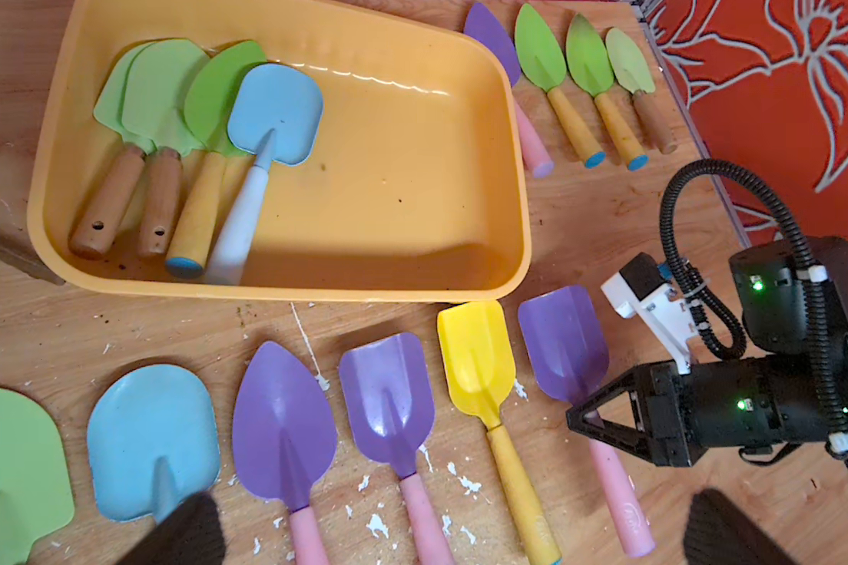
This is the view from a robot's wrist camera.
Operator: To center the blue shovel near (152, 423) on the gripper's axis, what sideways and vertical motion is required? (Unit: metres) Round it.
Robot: Left by 0.20 m, down by 0.18 m.
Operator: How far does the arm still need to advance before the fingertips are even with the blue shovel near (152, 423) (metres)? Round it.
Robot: 0.19 m.
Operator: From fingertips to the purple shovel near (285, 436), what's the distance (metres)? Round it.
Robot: 0.32 m.
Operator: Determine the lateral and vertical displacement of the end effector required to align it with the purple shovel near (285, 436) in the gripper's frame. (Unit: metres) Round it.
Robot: Left by 0.12 m, down by 0.21 m.
